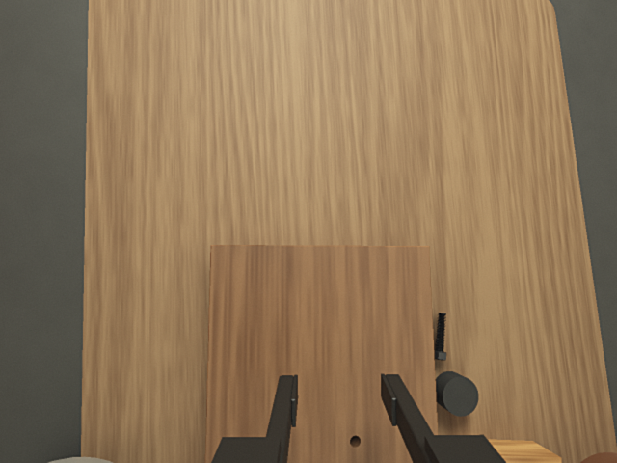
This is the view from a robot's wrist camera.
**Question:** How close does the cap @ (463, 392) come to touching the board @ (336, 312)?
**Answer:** 0.006 m

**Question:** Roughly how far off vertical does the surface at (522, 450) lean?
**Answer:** 0°

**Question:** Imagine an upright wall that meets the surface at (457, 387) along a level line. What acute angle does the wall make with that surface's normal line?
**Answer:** 0°

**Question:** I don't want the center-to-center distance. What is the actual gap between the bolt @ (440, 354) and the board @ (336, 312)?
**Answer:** 0.004 m

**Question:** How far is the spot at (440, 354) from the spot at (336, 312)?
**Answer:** 0.065 m

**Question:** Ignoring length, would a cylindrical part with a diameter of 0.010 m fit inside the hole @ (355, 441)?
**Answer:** No

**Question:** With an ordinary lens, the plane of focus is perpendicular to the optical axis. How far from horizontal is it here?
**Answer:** 10°

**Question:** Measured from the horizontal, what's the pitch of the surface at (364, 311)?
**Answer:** 0°

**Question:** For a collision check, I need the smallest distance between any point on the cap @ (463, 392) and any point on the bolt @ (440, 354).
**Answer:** 0.008 m

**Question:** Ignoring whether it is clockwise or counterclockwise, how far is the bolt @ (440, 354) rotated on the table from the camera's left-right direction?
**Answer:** 83°

